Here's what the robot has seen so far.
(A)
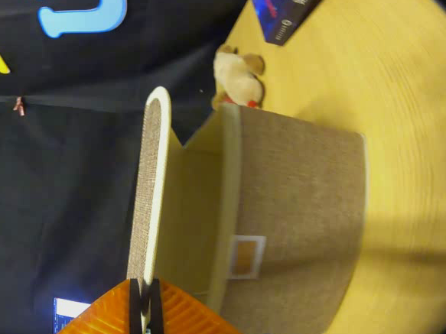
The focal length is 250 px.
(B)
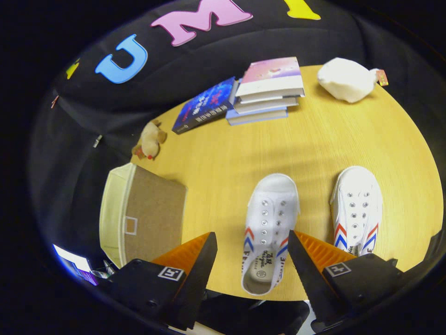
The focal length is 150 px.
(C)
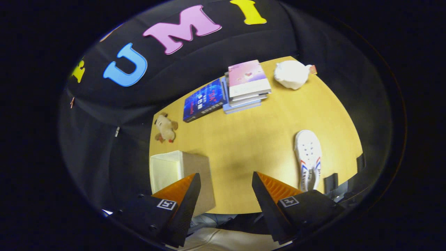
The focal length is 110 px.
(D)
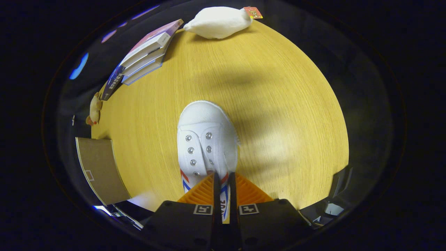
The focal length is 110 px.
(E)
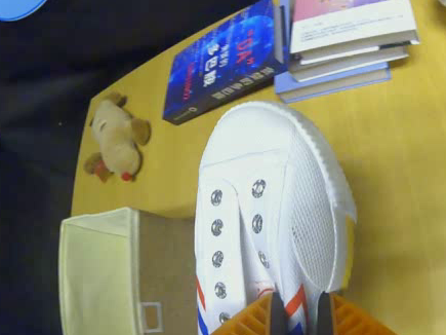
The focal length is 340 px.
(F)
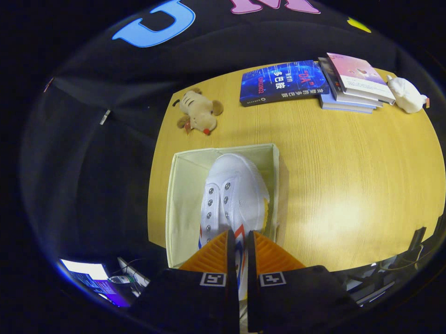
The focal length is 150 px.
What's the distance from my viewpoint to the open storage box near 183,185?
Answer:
0.311 m
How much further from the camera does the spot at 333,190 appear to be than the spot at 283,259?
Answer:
0.194 m
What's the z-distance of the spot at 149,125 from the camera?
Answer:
0.928 m
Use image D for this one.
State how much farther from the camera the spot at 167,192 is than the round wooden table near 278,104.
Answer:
0.026 m
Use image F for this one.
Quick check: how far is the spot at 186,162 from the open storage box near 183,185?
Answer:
0.056 m
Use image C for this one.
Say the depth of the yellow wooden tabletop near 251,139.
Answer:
0.421 m
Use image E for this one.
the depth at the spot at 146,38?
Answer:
0.810 m
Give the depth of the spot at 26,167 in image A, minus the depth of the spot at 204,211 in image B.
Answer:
0.594 m
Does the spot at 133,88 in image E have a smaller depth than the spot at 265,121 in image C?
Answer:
No
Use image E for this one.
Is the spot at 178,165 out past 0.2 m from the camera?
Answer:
Yes
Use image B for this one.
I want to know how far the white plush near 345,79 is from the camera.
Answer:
0.194 m
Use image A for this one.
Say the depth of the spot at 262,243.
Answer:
0.184 m
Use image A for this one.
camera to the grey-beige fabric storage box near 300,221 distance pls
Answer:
0.201 m
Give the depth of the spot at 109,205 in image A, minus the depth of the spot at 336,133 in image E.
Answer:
0.572 m
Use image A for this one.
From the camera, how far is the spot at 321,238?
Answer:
0.210 m
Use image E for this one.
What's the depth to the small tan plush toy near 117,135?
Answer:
0.676 m
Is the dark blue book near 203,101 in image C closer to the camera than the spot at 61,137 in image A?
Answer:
Yes
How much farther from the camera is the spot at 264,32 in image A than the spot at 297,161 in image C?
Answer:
0.102 m
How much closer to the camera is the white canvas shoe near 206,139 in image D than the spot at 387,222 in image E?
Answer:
0.194 m
